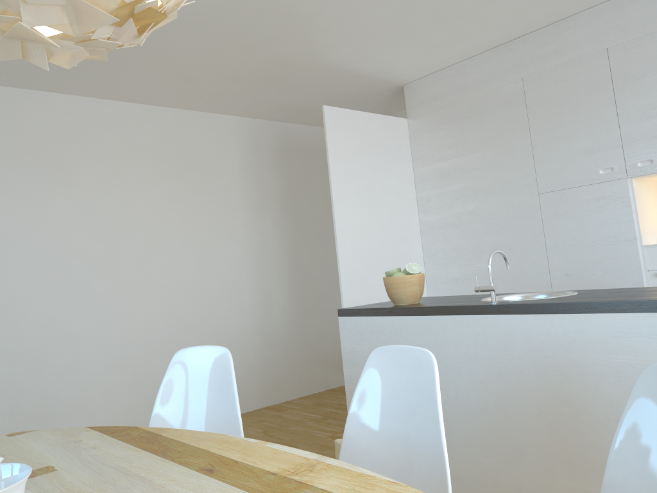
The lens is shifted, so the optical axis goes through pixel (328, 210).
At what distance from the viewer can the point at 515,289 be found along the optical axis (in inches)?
163

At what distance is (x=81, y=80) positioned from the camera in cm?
414

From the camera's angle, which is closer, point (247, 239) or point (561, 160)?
point (561, 160)

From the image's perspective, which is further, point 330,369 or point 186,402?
point 330,369

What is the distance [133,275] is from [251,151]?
1651mm

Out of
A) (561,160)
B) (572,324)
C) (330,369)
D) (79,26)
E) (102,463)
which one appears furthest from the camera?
(330,369)

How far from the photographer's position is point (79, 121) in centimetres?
442

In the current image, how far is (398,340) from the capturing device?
2.61 meters

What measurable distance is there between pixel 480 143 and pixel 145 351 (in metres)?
3.09

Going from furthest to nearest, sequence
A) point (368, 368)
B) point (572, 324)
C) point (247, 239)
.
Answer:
1. point (247, 239)
2. point (572, 324)
3. point (368, 368)

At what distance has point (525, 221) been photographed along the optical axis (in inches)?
161

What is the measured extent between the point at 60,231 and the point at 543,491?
361 centimetres

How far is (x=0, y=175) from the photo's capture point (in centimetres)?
401

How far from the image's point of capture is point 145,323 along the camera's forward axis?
4.53 meters

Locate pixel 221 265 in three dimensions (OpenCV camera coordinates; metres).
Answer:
(-0.95, 0.49, 5.06)

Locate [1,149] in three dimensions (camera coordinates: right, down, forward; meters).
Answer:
(-2.32, -0.43, 4.04)

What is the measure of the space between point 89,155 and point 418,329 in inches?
123

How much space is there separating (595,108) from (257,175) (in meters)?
3.01

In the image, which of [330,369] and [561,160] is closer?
[561,160]

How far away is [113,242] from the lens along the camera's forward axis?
4.46m

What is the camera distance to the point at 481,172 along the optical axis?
14.3 ft

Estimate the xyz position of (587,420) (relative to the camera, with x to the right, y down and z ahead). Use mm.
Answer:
(895, 726, 1964)

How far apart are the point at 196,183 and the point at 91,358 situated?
167 centimetres
